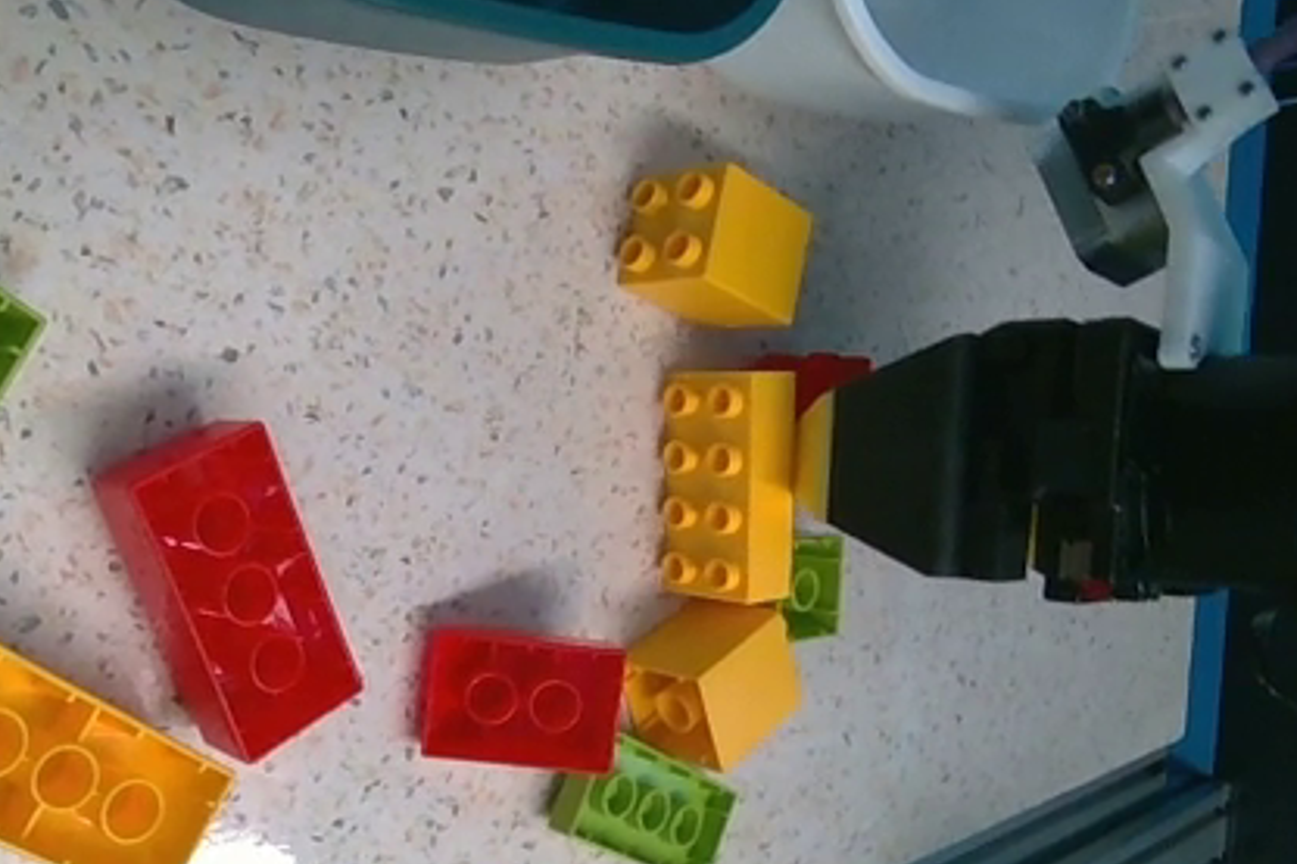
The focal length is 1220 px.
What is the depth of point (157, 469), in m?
0.23
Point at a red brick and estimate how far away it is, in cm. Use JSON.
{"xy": [232, 584], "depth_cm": 24.5}
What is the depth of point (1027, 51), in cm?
37.8
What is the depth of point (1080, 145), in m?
0.30
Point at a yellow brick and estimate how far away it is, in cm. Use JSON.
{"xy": [48, 765], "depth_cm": 22.6}
